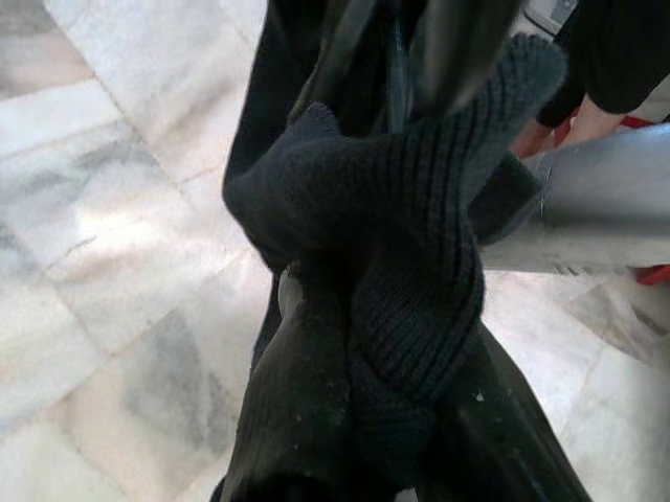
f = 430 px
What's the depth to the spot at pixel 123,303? 0.740 m or so.
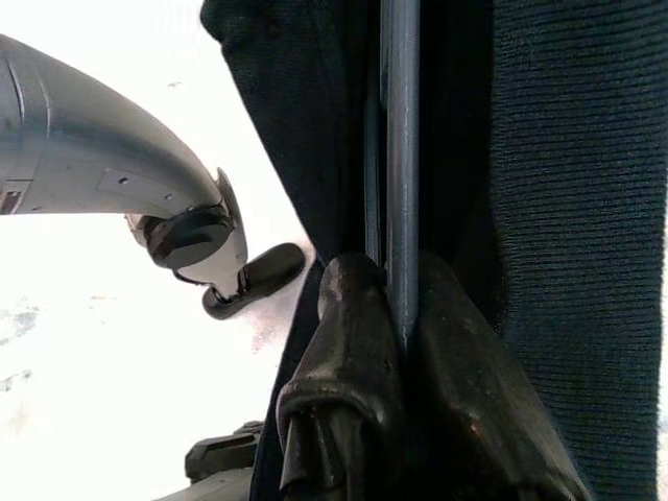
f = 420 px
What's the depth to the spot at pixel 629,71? 0.070 m or so.
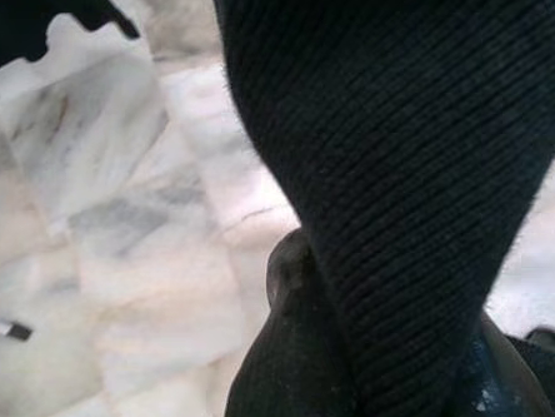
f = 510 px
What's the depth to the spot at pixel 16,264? 0.955 m or so.
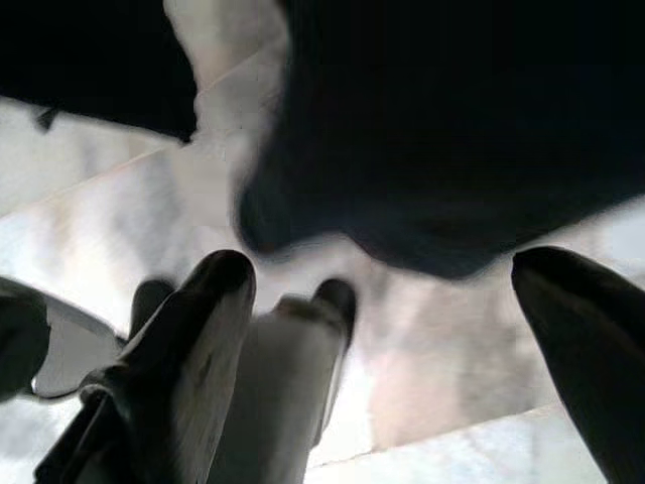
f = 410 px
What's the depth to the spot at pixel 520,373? 0.567 m or so.
